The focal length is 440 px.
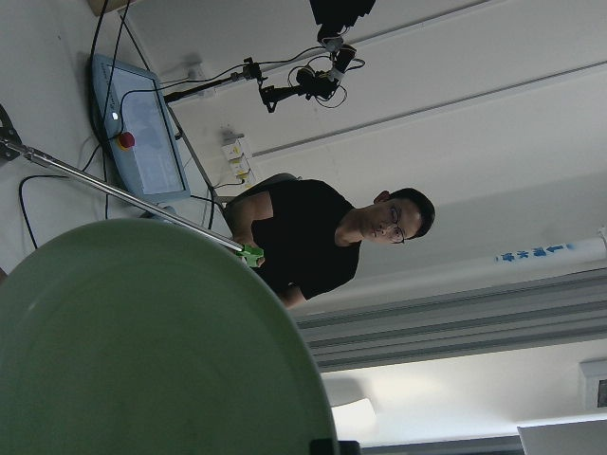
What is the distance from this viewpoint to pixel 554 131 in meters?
2.205

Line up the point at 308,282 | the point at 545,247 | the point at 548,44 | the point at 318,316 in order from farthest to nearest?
the point at 545,247, the point at 548,44, the point at 308,282, the point at 318,316

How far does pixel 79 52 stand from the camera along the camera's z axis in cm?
82.1

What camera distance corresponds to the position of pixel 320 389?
0.561 feet

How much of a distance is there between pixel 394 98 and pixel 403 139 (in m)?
0.223

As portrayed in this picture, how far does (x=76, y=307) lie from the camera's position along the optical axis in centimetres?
18.6

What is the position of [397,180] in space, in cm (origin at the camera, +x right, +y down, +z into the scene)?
(51.6, -27.2, 242.4)

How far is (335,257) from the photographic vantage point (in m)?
1.665

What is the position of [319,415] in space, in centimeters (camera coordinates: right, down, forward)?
(0.6, 7.2, 17.0)

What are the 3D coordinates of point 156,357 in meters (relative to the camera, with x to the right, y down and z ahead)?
(-0.062, 0.054, 0.186)

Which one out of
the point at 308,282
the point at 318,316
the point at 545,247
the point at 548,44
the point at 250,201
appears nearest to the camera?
the point at 318,316

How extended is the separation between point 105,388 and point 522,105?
2391 millimetres

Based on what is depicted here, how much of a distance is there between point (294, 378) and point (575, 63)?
2419 mm

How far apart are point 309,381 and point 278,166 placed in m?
2.382

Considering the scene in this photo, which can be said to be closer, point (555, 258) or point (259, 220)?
point (259, 220)

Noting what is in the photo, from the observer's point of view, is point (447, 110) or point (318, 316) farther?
point (447, 110)

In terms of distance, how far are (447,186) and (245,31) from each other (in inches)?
51.41

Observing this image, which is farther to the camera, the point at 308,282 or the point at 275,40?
the point at 275,40

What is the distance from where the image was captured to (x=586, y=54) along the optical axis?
2030 mm

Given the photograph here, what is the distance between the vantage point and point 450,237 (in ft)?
8.214

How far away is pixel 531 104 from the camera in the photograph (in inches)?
84.98

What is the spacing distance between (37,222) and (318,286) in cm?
117.2

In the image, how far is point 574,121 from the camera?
2180mm
